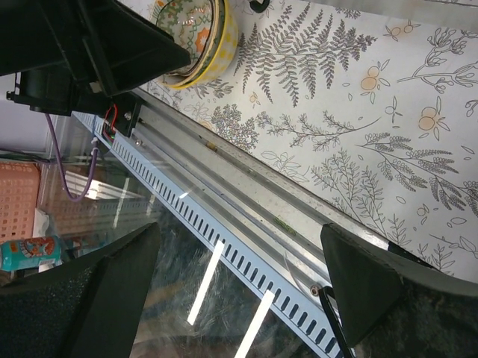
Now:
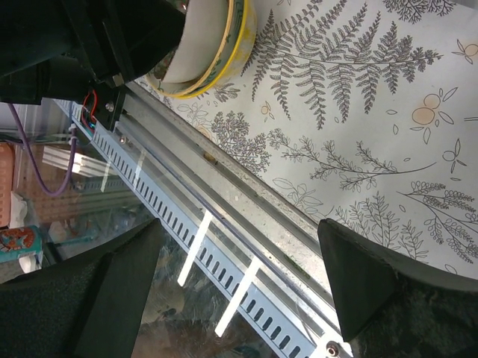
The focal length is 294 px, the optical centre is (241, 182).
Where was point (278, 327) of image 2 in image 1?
[271, 282]
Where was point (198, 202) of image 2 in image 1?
[201, 184]
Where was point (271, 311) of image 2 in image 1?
[264, 269]
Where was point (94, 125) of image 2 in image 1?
[114, 136]
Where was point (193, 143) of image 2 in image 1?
[196, 136]
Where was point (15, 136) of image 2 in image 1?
[42, 156]
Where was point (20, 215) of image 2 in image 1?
[42, 228]
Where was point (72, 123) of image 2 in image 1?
[94, 137]
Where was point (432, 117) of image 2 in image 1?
[374, 83]
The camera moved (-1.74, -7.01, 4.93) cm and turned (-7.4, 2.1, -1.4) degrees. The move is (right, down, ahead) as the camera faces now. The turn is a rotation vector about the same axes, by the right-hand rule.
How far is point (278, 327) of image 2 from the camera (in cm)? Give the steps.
In image 1: (271, 282)
Lens distortion: small
Without the rotation = (271, 282) rotated by (7.4, -2.1, 1.4) degrees = (257, 242)
Disparity in y = 242 - 327 = -85 px
Pixels from centre = 242 - 182 = 60 px
Depth = (focal length * move down - pixels from centre * move ahead) / disparity = (294 * (-7.01) - 60 * 4.93) / (-85) = (-2060.94 - 295.8) / (-85) = -2356.74 / (-85) = 27.7 cm
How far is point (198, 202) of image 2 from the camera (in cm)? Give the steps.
In image 1: (201, 184)
Lens distortion: small
Without the rotation = (201, 184) rotated by (7.4, -2.1, 1.4) degrees = (190, 145)
Disparity in y = 145 - 202 = -57 px
Pixels from centre = 145 - 182 = -37 px
Depth = (focal length * move down - pixels from centre * move ahead) / disparity = (294 * (-7.01) - (-37) * 4.93) / (-57) = (-2060.94 - (-182.41)) / (-57) = -1878.53 / (-57) = 33.0 cm
